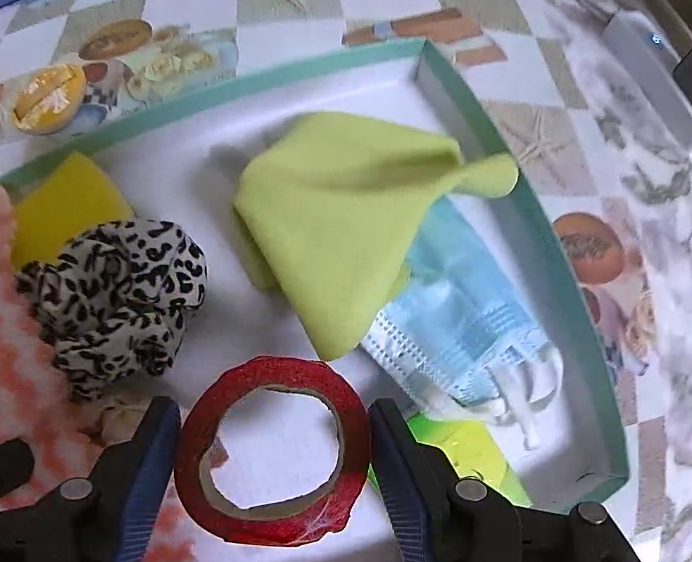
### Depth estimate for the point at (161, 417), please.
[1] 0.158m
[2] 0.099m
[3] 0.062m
2

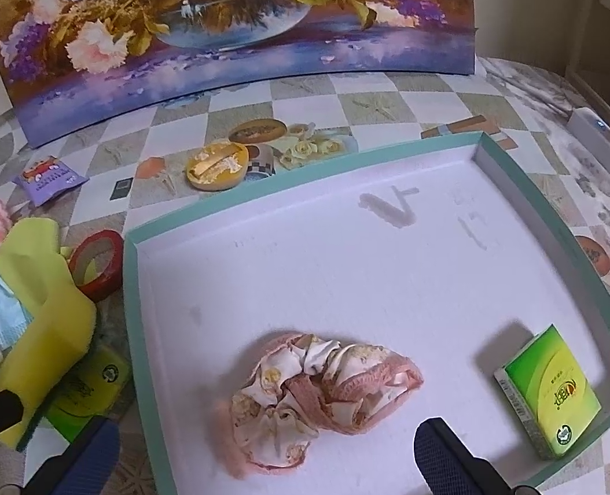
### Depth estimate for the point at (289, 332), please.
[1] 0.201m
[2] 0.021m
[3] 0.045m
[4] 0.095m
1

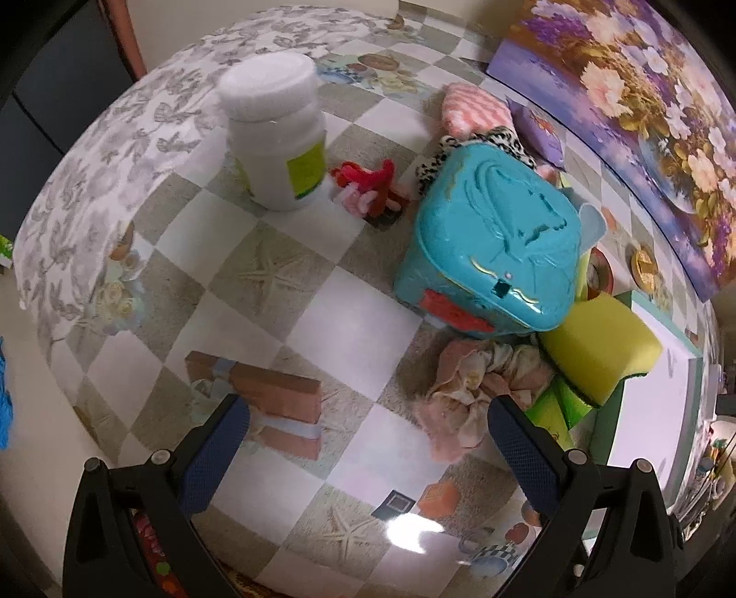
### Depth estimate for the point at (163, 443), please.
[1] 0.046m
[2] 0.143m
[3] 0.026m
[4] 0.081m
2

